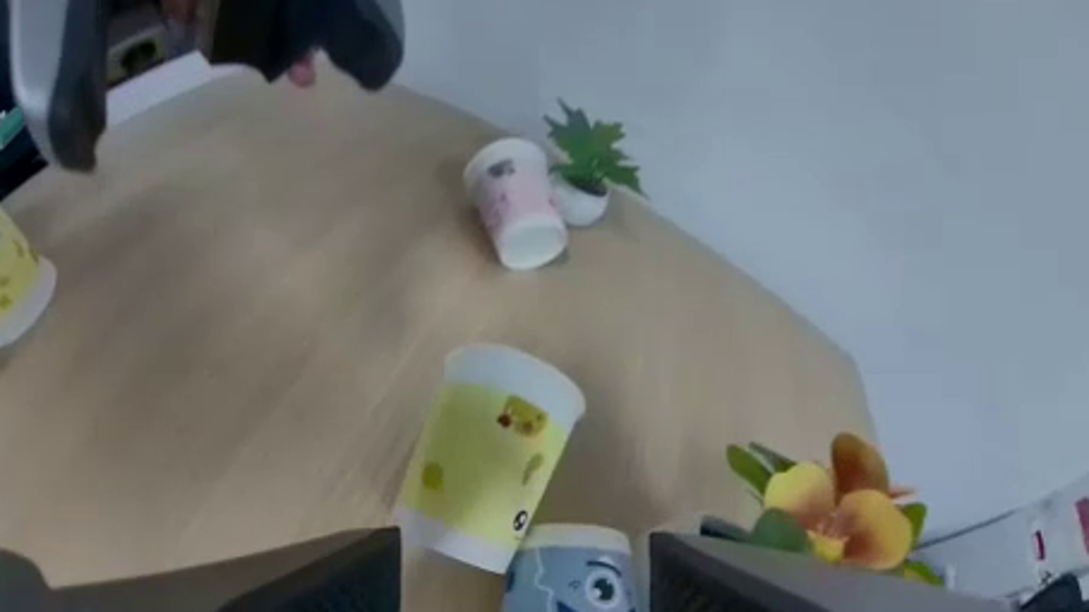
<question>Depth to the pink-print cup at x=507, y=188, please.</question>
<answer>25.5 centimeters</answer>
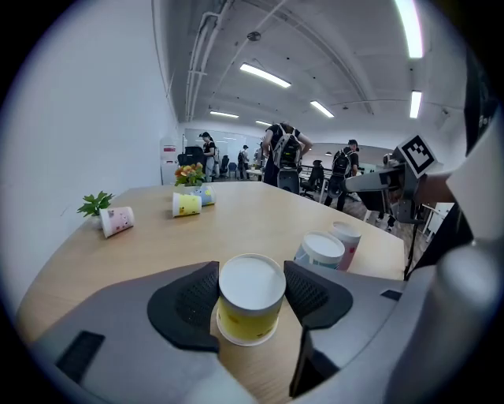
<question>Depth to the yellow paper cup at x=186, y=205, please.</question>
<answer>31.8 centimeters</answer>
